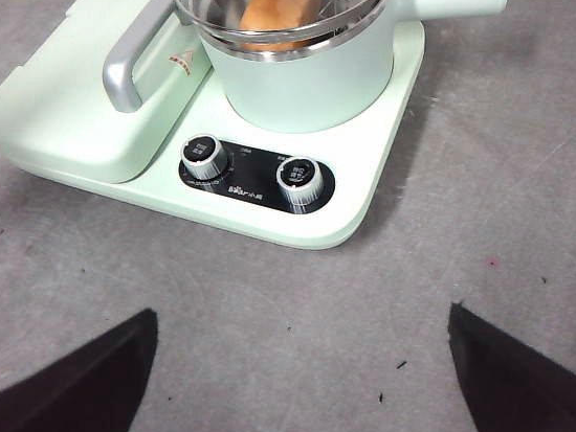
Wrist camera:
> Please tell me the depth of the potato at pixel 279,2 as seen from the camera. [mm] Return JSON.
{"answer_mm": 350}
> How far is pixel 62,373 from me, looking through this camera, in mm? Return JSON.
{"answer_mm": 90}
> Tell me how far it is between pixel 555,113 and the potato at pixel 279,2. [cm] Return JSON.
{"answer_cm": 26.4}
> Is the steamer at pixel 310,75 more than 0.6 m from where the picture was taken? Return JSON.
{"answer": false}
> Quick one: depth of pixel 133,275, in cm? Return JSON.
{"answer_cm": 41.8}
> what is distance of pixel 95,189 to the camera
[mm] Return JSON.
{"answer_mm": 422}
